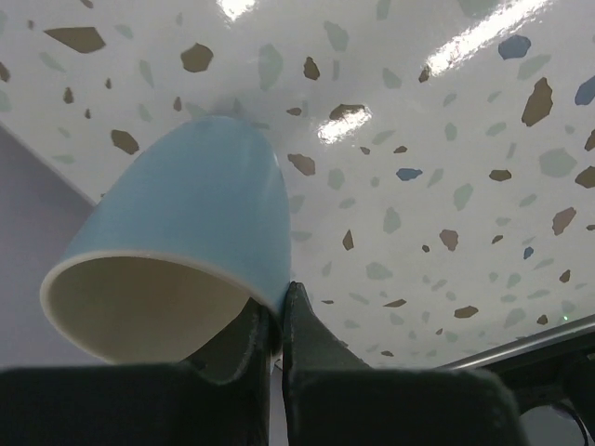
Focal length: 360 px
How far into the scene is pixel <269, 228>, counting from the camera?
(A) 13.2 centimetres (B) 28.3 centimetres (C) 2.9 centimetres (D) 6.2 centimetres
(A) 13.2 centimetres
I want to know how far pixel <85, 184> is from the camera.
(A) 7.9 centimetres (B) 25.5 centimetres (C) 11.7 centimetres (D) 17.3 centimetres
(B) 25.5 centimetres
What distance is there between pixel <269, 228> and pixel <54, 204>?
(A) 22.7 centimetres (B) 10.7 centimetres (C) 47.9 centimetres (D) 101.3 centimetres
(A) 22.7 centimetres
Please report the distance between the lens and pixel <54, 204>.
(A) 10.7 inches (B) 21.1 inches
(A) 10.7 inches
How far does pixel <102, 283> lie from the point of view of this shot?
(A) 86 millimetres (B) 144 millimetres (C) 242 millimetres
(B) 144 millimetres
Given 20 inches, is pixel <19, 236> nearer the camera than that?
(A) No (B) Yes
(B) Yes
